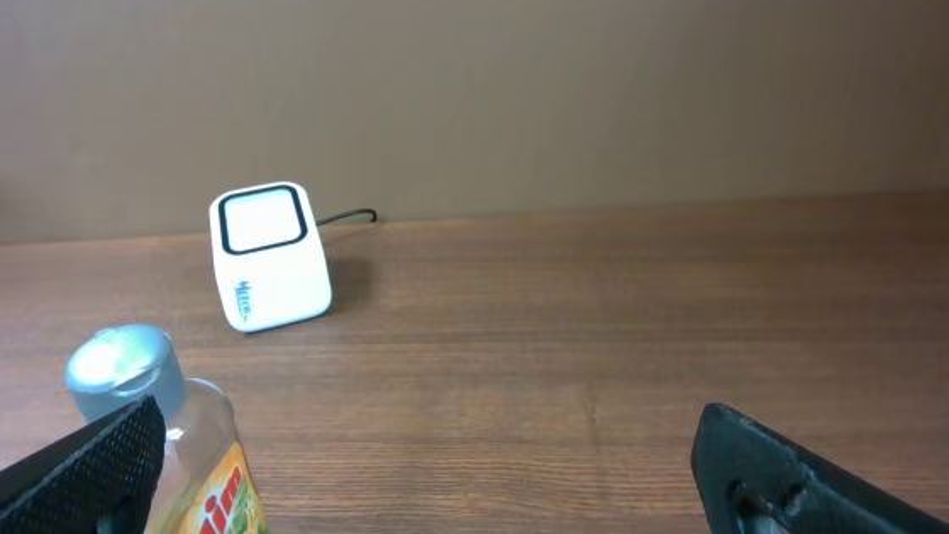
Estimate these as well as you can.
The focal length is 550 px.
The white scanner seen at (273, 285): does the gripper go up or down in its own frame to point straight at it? down
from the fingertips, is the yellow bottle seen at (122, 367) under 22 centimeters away yes
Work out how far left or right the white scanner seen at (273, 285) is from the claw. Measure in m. 0.129 meters left
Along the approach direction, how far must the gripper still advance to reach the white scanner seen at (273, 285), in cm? 31.7 centimeters
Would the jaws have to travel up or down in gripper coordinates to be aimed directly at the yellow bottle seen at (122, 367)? down
